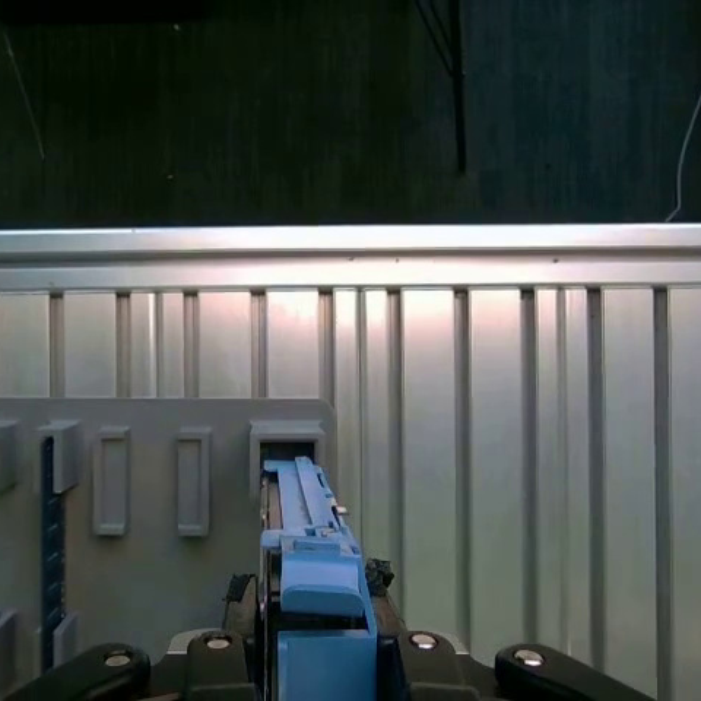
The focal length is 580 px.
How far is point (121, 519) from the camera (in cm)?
32.4
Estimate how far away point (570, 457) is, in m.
0.340
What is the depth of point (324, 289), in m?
0.342
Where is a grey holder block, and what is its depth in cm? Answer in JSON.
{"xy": [192, 438], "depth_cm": 32.3}
